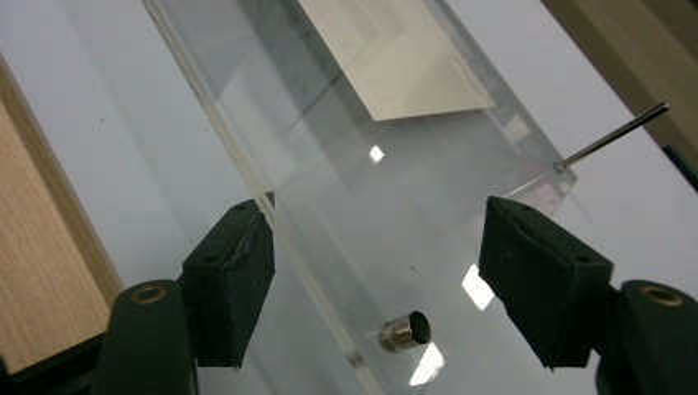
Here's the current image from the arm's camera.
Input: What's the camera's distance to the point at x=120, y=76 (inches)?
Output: 5.1
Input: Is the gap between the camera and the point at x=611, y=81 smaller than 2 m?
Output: Yes.
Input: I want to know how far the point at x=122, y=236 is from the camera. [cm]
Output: 10.6
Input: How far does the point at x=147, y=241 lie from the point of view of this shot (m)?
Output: 0.109
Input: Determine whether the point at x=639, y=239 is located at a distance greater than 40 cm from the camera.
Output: No.
